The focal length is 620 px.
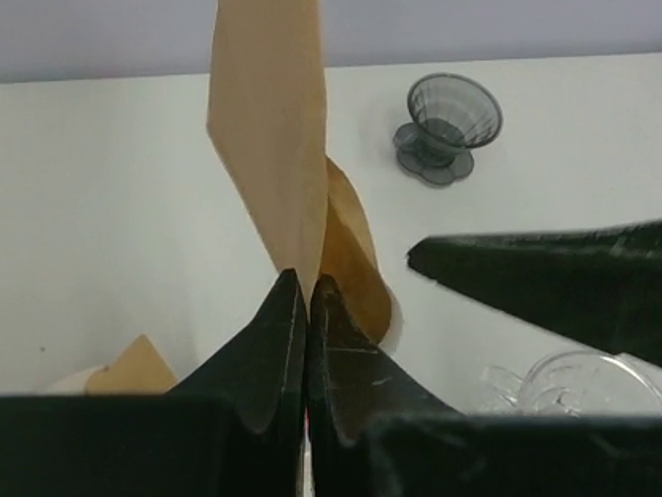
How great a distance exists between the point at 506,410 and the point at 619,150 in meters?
0.392

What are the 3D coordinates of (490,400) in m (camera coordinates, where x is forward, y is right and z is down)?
(0.599, 0.149, 0.142)

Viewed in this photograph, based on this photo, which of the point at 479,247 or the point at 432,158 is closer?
the point at 479,247

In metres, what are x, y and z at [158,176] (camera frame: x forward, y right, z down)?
(0.654, -0.185, -0.077)

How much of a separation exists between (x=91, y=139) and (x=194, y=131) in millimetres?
112

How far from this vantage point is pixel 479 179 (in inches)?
28.70

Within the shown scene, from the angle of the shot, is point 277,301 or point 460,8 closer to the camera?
point 277,301

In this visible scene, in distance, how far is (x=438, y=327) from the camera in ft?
2.056

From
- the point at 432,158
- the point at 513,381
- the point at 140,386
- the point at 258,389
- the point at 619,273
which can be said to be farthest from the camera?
the point at 432,158

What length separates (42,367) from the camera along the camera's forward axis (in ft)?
1.761

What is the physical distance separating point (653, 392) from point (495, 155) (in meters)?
0.410

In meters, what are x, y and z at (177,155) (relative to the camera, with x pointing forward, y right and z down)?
(0.671, -0.169, -0.102)

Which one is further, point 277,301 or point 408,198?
point 408,198

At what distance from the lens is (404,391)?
82 mm

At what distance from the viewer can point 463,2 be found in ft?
2.451

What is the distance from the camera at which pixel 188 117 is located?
2.290 ft

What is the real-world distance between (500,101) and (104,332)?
55.5 cm

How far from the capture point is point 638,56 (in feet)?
2.938

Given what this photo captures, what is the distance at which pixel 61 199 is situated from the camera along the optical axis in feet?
2.030

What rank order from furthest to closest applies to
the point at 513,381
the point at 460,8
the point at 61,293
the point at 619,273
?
the point at 460,8 → the point at 513,381 → the point at 61,293 → the point at 619,273

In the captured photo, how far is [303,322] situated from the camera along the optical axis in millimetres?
110

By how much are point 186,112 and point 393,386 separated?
666 millimetres

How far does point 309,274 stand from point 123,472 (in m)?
0.092
